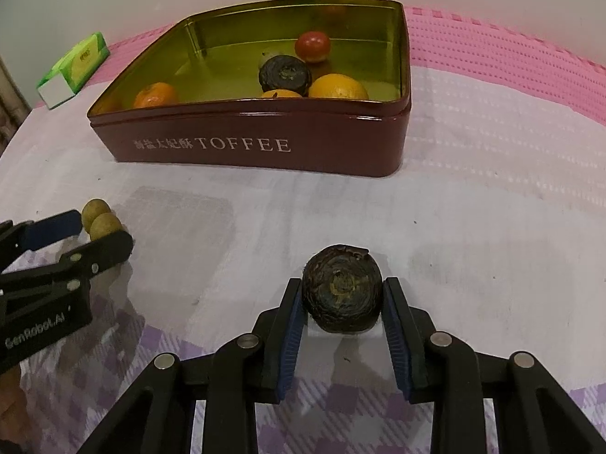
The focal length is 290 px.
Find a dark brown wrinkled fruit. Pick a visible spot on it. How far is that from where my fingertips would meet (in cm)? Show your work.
Where the fingertips would meet: at (345, 293), depth ≈ 12.9 cm
Dark brown wrinkled fruit: at (341, 294), depth ≈ 10.8 cm
Ahead = object depth - fingertip depth = 10.8 - 12.9 = -2.1 cm
Right of the fingertips ≈ -0.1 cm
Down from the fingertips ≈ -0.6 cm
Straight-line distance = √(ahead² + right² + down²) = √((-2.1)² + (-0.1)² + (-0.6)²) = 2.2 cm
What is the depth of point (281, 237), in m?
0.14
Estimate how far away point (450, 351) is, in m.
0.07
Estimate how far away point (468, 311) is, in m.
0.12
